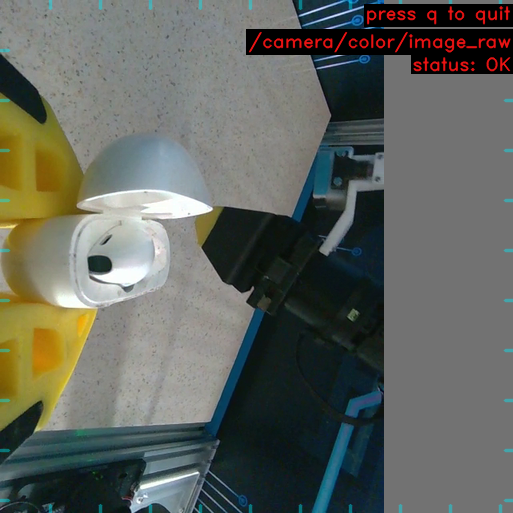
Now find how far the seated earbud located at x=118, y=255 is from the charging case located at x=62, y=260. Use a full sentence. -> A string stretched from the charging case located at x=62, y=260 to the seated earbud located at x=118, y=255 would measure 0.4 in.
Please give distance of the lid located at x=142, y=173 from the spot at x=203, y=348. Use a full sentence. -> A straight line from the lid located at x=142, y=173 to the spot at x=203, y=348 would be 19.7 in long.
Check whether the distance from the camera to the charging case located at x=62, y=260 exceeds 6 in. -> No.
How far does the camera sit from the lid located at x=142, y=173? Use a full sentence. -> The camera sees the lid located at x=142, y=173 at a depth of 2.3 in.
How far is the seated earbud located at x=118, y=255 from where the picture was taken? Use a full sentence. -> From the viewpoint of this photo, the seated earbud located at x=118, y=255 is 2.5 in away.
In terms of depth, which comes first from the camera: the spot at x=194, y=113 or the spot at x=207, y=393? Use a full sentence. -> From the camera's viewpoint, the closer of the spot at x=194, y=113 and the spot at x=207, y=393 is the spot at x=194, y=113.
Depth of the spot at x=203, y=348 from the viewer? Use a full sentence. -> The z-distance from the camera to the spot at x=203, y=348 is 20.8 in.
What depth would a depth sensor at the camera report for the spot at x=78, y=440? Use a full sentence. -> The depth of the spot at x=78, y=440 is 15.2 in.
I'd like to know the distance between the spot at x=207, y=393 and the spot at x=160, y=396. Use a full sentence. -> The distance separating the spot at x=207, y=393 and the spot at x=160, y=396 is roughly 5.0 in.
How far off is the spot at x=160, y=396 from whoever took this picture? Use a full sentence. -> The distance between the lens and the spot at x=160, y=396 is 18.5 in.
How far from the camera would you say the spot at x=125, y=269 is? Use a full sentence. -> The spot at x=125, y=269 lies at roughly 2.5 in from the camera.
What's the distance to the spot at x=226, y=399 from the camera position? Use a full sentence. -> The camera sees the spot at x=226, y=399 at a depth of 25.5 in.
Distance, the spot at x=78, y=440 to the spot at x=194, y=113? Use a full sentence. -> The distance of the spot at x=78, y=440 from the spot at x=194, y=113 is about 17.3 in.
